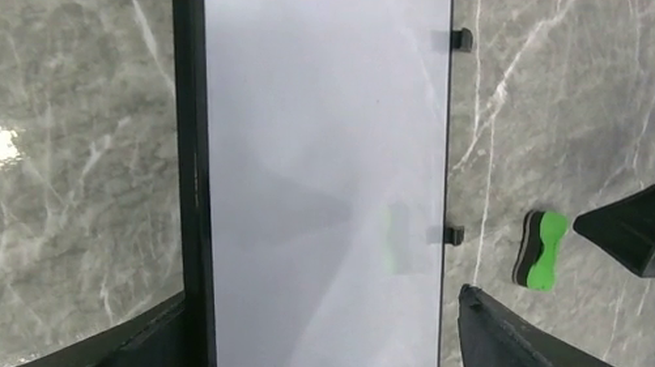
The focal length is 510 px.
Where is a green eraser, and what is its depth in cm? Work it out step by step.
Location: (545, 227)
Edges: (532, 289), (548, 212)
Size in the image = √((548 − 532)² + (289 − 212)²) = 79 px
Physical size ≈ 7.1 cm
Distance = focal length × physical size ÷ size in the image = 510 × 7.1 ÷ 79 = 45.8 cm
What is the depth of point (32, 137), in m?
0.272
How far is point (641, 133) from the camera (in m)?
0.552
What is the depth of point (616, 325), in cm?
58.0
